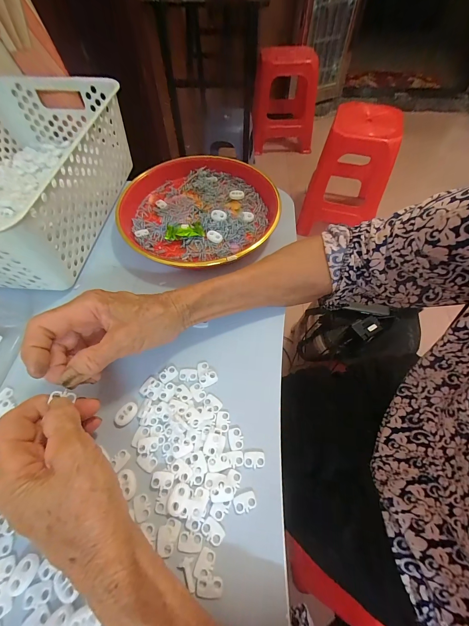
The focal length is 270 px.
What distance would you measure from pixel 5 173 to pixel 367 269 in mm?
516

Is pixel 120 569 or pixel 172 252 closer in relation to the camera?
pixel 120 569

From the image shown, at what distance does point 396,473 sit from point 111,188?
52.4 cm

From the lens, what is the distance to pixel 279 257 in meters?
0.288

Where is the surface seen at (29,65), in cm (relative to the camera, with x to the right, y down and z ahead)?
(-29.3, -35.5, 38.2)

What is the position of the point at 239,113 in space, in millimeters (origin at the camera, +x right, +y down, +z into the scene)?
(28, -1218, 1629)

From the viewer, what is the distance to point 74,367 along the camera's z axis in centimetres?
21.0

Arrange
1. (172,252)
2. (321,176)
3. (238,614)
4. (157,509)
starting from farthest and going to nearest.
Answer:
(321,176) → (172,252) → (157,509) → (238,614)

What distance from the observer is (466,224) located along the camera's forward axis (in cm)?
21.0

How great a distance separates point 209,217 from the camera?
14.79 inches

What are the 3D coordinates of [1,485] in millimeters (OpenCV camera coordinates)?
(-136, 101, 156)

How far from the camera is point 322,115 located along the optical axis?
2.317 m

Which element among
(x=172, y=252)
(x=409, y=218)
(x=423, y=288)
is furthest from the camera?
(x=172, y=252)

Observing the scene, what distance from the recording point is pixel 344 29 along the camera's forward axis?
1.794 meters

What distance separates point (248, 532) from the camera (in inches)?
8.07

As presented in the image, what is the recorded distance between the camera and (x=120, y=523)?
0.539ft

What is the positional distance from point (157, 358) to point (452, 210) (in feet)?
0.982

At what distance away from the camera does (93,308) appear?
223mm

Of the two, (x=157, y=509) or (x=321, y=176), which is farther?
(x=321, y=176)

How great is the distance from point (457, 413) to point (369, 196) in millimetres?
1277

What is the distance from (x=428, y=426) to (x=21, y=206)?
48.8cm

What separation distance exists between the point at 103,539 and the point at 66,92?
54.7 centimetres

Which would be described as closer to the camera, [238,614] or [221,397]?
[238,614]
